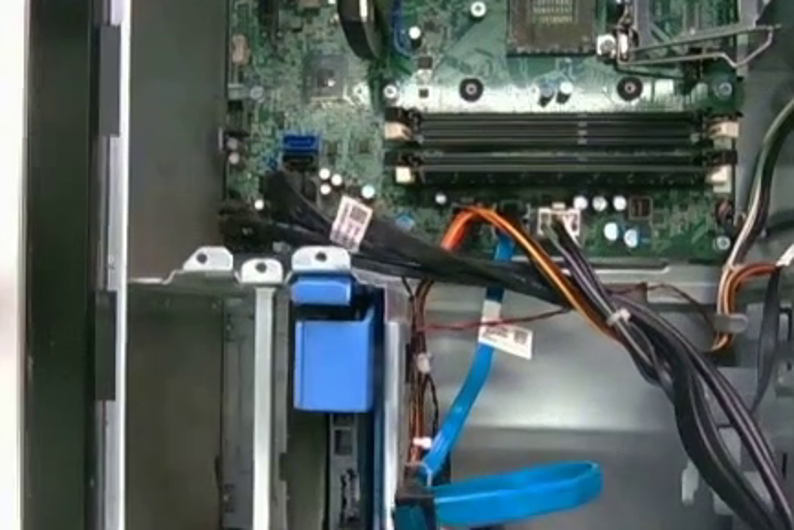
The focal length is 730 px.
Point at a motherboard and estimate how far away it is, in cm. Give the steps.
Position in the image: (525, 46)
Edges: (229, 58), (739, 68)
Size in the image = √((739 − 229)² + (68 − 58)²) = 510 px
Real size ≈ 24.5 cm
Distance from the camera = focal length × real size / size in the image = 730 × 24.5 / 510 = 35.1 cm
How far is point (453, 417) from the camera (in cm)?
30.1
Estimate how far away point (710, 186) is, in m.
0.342
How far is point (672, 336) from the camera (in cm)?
28.5
